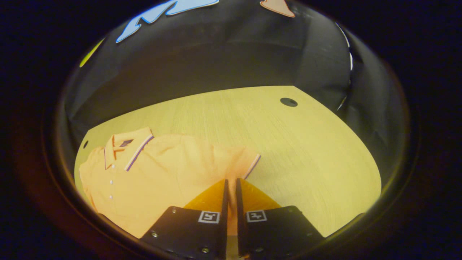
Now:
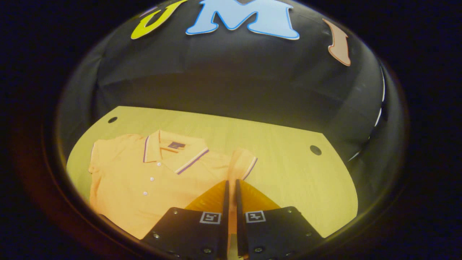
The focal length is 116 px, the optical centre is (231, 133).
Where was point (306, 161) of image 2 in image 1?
[280, 115]
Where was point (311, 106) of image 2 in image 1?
[264, 58]
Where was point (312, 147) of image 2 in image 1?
[283, 100]
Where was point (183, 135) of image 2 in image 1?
[133, 130]
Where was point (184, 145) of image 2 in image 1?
[132, 140]
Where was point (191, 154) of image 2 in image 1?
[136, 146]
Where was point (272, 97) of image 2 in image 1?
[212, 60]
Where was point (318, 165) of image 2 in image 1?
[296, 117]
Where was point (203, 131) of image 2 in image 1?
[149, 120]
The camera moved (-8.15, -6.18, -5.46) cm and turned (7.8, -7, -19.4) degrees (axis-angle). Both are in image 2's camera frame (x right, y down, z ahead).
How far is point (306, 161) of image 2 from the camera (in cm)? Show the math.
Same point in image 1: (280, 115)
Lens distortion: too large to triangulate
Estimated depth ≈ 27.5 cm
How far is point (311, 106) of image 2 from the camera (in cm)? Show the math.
Same point in image 1: (264, 58)
Lens distortion: too large to triangulate
Estimated depth ≈ 35.0 cm
